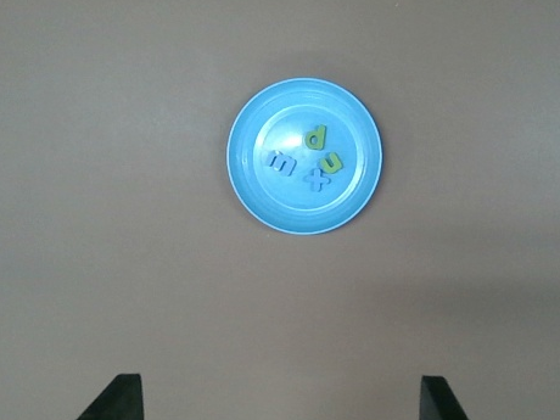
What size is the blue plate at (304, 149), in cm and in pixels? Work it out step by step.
True size ≈ 19.9 cm
Opposite edges: (304, 78), (304, 234)
Size in pixels = 234 − 78 = 156 px
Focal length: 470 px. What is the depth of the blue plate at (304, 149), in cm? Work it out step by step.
Distance from the camera = focal length × true size / size in pixels = 470 × 19.9 / 156 = 60.0 cm
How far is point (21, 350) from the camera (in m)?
0.683
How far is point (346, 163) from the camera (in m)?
0.618
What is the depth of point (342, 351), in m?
0.656
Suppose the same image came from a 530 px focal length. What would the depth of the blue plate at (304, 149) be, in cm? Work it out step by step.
Distance from the camera = focal length × true size / size in pixels = 530 × 19.9 / 156 = 67.6 cm
